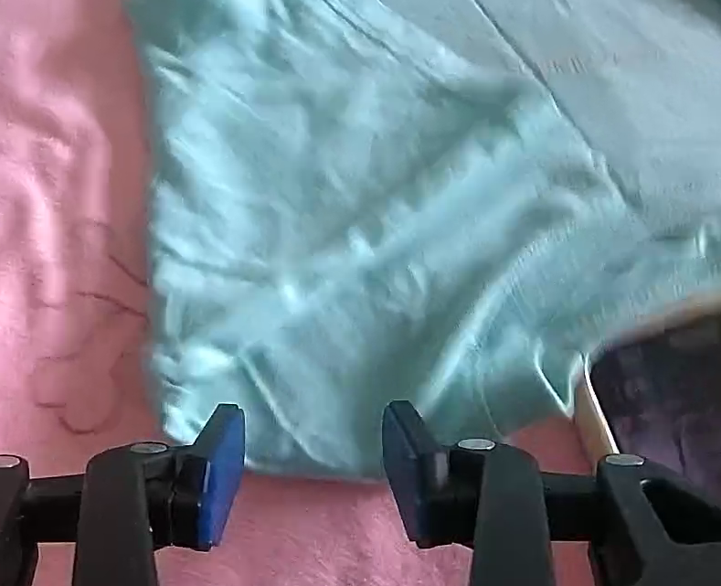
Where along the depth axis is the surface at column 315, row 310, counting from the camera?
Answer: Approximately 7.8 inches.
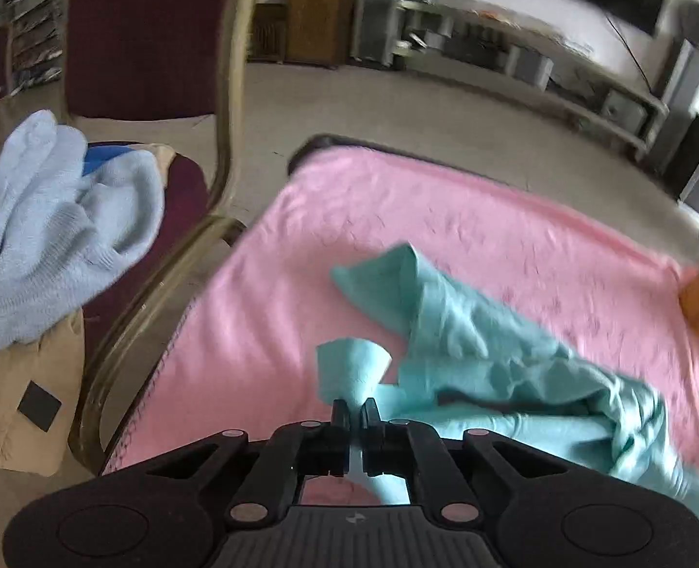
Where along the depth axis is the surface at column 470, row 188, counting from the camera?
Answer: Approximately 17.6 inches.
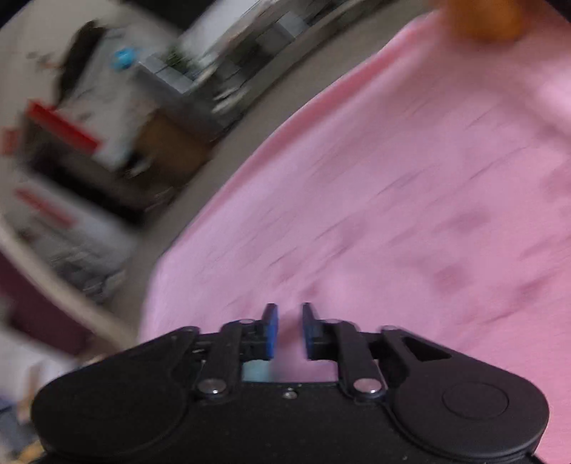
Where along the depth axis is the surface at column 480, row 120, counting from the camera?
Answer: Approximately 5.3 inches.
